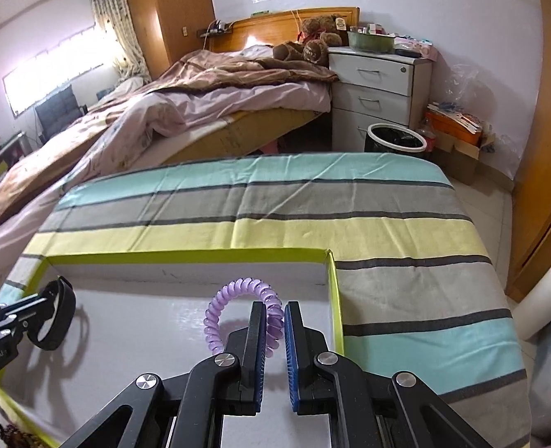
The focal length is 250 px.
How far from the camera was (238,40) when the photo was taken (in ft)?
5.495

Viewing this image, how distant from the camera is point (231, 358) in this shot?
73 mm

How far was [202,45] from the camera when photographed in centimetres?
183.0

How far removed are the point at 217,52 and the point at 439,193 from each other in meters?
2.337

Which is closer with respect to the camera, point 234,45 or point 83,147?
point 83,147

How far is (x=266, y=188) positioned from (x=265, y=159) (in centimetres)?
5.7

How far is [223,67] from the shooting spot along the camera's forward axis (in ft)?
3.481

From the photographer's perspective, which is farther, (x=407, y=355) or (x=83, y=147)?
(x=83, y=147)

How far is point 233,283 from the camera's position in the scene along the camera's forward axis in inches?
5.55

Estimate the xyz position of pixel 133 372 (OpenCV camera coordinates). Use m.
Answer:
(-0.094, 0.095, 0.125)

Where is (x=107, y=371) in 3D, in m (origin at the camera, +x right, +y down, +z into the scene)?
(-0.118, 0.100, 0.125)

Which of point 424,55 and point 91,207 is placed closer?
point 91,207

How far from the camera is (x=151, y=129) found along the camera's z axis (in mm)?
668

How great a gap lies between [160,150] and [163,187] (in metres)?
0.499

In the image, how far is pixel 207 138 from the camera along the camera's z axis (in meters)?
0.776

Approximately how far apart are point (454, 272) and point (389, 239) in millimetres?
60

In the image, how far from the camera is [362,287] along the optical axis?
0.160 meters
